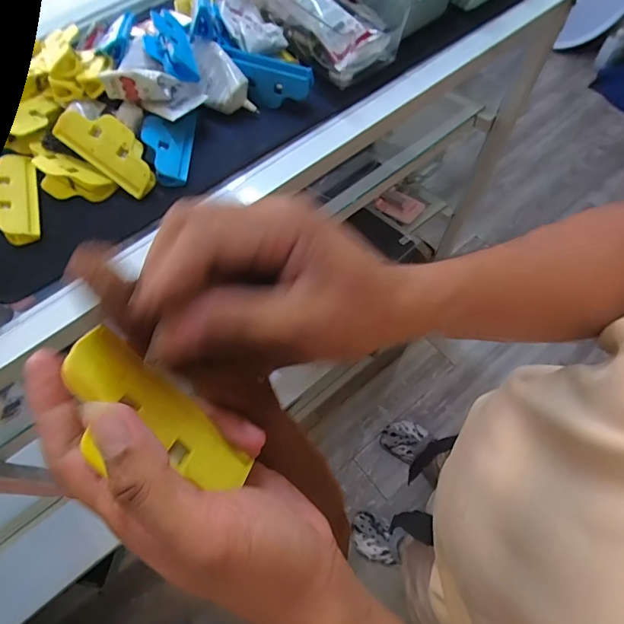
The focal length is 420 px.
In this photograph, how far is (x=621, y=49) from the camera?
1.905m

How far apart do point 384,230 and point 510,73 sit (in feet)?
1.172

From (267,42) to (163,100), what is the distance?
0.400 feet

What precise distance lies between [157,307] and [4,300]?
0.928 feet

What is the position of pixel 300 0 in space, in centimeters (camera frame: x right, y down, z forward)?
(-1.1, -31.0, 42.2)

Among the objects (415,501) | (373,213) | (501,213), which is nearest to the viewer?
(373,213)

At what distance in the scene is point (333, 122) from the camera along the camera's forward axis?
44.0cm

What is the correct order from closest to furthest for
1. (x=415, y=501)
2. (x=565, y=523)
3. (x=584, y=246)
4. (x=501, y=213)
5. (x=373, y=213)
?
(x=565, y=523)
(x=584, y=246)
(x=373, y=213)
(x=415, y=501)
(x=501, y=213)

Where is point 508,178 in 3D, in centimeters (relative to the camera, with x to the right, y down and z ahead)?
(80.9, -54.9, 174.5)

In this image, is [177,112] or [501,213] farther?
[501,213]

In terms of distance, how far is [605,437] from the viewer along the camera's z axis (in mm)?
206

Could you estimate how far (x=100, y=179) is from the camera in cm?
39.5

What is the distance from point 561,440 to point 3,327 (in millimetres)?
419

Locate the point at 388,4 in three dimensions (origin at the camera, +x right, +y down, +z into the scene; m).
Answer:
(0.078, -0.314, 0.433)

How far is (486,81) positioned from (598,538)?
2.189ft

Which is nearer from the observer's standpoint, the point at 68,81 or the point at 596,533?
the point at 596,533

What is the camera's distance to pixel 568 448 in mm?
229

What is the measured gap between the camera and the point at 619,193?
1622mm

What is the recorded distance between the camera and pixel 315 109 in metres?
0.435

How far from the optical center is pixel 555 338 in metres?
0.315

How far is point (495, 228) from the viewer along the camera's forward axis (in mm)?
1628

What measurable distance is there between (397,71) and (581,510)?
453mm

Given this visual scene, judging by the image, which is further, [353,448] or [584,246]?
[353,448]
